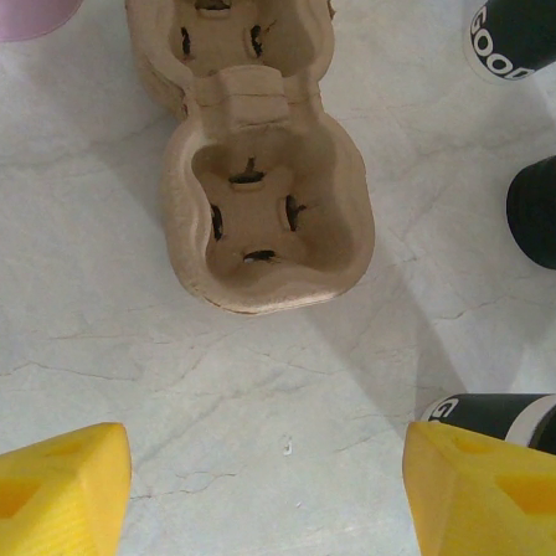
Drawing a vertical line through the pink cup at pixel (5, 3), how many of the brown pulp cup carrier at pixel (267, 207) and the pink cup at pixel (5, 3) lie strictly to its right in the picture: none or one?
one
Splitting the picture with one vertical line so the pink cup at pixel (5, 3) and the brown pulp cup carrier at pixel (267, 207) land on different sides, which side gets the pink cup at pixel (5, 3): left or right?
left
